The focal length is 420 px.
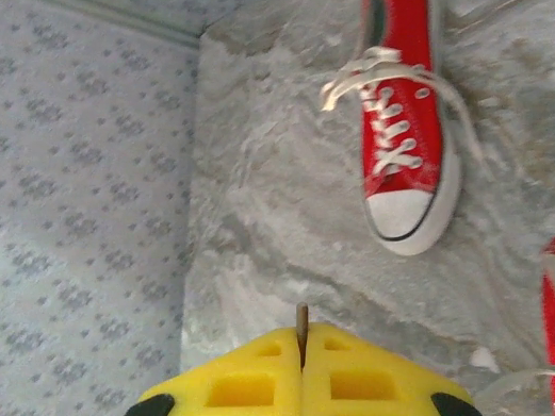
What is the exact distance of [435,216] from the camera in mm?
321

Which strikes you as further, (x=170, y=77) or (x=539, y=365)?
(x=170, y=77)

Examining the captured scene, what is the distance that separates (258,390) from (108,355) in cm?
73.6

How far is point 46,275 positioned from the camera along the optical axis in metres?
0.66

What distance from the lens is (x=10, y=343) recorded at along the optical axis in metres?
0.63

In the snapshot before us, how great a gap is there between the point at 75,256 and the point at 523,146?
648 mm

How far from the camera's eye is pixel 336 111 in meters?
0.46

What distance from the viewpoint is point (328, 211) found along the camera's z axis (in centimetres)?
46.3

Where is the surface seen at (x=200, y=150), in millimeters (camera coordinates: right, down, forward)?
(-130, -99, 713)

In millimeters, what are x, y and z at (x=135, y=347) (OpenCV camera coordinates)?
(-247, 244, 748)

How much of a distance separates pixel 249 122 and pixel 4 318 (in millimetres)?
458

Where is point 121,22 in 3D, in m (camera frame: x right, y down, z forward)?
(-0.265, -0.316, 0.705)

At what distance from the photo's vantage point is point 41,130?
2.119 ft

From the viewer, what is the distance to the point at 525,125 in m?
0.30

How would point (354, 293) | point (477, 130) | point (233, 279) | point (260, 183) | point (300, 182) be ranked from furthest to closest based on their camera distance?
point (233, 279) > point (260, 183) > point (300, 182) > point (354, 293) > point (477, 130)

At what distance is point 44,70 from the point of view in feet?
2.11

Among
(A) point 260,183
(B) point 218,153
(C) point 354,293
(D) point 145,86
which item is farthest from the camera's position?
(D) point 145,86

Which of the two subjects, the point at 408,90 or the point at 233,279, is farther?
the point at 233,279

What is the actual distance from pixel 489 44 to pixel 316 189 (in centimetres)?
23.1

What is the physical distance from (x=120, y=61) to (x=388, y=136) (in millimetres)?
550

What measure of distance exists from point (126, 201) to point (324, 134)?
410 millimetres

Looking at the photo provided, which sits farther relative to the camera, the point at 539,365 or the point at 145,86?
the point at 145,86

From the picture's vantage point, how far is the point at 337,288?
1.471 ft
